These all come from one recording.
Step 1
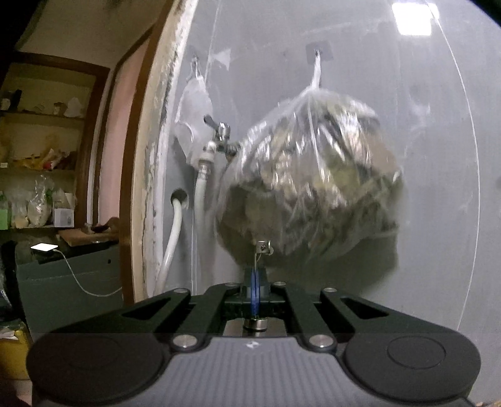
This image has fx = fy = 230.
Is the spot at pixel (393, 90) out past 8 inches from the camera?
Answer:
Yep
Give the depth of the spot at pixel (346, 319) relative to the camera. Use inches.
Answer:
2.5
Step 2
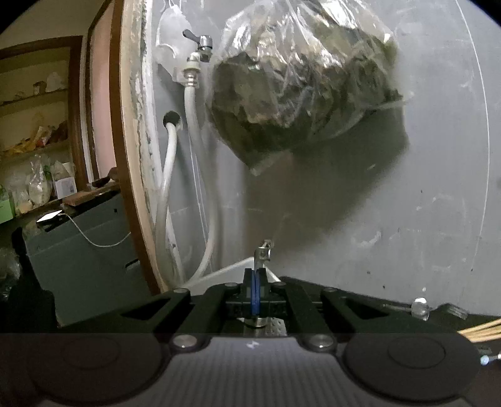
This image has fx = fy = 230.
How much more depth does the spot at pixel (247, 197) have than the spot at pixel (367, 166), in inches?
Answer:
6.5
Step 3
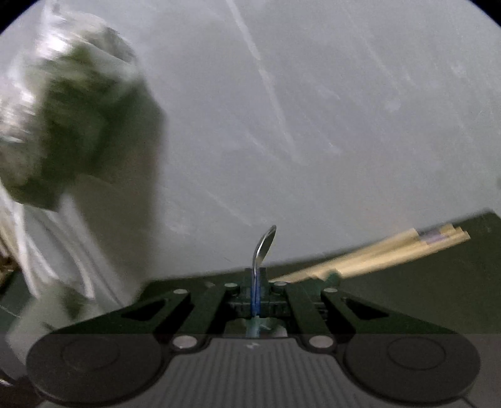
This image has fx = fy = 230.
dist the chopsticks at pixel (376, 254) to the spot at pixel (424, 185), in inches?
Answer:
5.0
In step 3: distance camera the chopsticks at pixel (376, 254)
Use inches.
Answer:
11.3
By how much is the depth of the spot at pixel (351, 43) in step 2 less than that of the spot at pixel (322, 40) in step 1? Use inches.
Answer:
7.6
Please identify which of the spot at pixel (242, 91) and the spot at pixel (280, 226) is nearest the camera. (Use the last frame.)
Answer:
spot at pixel (242, 91)
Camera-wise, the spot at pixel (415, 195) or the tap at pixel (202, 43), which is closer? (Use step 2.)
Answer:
spot at pixel (415, 195)
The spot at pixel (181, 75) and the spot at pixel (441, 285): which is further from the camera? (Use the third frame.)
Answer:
spot at pixel (181, 75)
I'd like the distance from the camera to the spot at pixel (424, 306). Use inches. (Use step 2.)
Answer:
11.5
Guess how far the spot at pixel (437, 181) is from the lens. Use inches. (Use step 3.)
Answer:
10.2
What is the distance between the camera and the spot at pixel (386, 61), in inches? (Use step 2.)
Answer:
6.9
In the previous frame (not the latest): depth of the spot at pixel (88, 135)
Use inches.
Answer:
46.5
